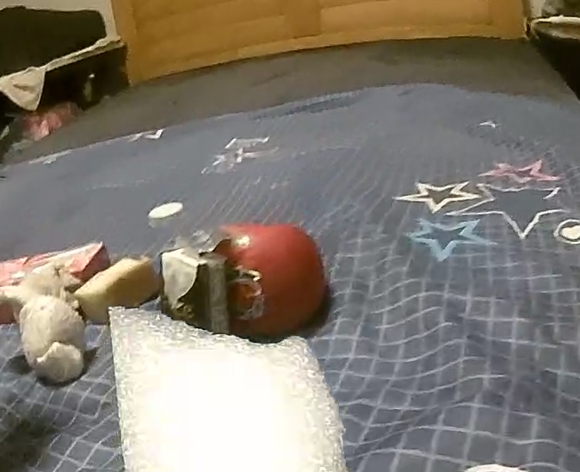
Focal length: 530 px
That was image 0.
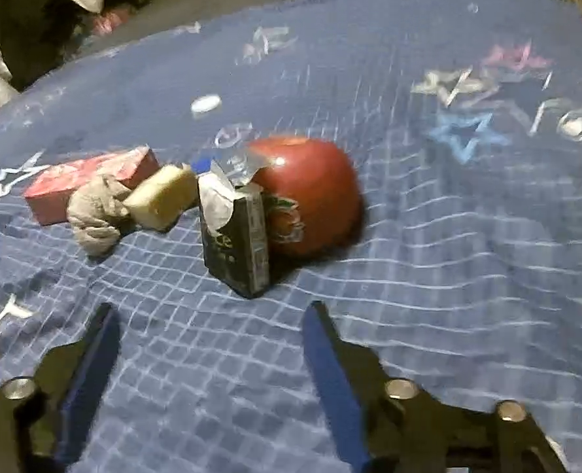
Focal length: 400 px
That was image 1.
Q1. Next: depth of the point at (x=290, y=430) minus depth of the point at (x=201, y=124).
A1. -10.7 inches

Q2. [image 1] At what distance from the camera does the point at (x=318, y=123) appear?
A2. 14.1 inches

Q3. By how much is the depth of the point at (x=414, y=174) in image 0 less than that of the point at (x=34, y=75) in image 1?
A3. 32.7 inches

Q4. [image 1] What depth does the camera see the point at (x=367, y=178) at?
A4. 10.6 inches

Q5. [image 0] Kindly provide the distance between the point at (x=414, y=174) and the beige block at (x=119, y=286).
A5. 12.2 inches

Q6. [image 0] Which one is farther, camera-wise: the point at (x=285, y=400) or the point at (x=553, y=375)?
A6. the point at (x=553, y=375)

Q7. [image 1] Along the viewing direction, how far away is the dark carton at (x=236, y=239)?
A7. 8.4 inches

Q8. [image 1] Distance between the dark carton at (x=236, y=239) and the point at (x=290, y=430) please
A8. 4.1 inches

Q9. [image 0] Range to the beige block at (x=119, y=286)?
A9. 13.9 inches

